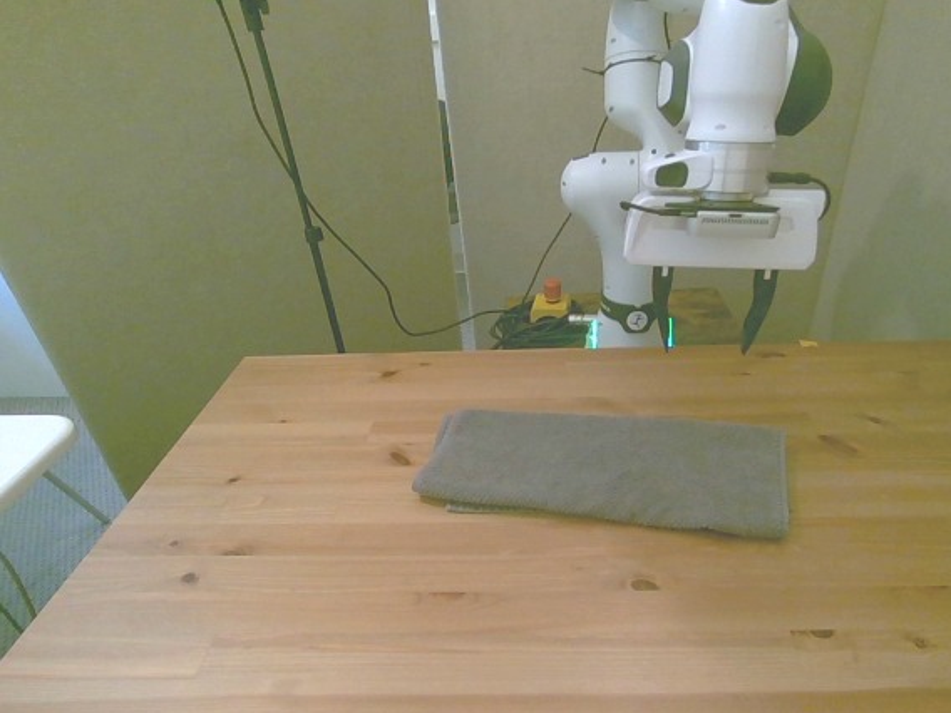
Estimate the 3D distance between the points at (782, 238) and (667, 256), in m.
0.116
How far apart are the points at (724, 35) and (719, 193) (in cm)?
13.4
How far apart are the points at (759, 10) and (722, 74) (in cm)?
5.6
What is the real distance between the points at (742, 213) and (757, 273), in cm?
6.8
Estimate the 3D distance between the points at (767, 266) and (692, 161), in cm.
13.8
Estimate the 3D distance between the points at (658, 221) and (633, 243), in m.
0.033
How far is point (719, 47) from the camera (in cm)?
58.9
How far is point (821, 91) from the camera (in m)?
0.679
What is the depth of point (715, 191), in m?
0.633
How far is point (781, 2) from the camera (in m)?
0.577
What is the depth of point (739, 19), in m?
0.574
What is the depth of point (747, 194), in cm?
63.2
